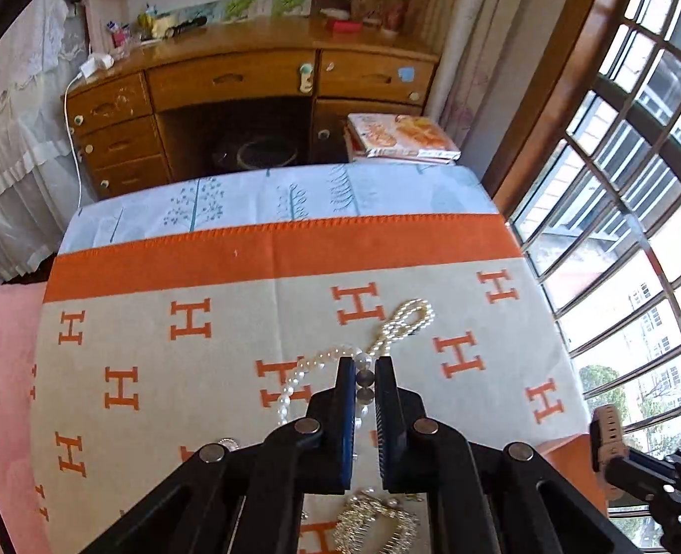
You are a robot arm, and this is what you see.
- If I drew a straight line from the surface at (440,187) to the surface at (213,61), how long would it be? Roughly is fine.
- Roughly 28 inches.
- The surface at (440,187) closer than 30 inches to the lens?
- Yes.
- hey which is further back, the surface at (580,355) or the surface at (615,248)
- The surface at (615,248).
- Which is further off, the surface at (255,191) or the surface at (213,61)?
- The surface at (213,61).
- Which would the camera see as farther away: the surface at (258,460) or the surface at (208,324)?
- The surface at (208,324).
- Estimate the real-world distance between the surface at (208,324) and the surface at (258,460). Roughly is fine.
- Roughly 10 inches.
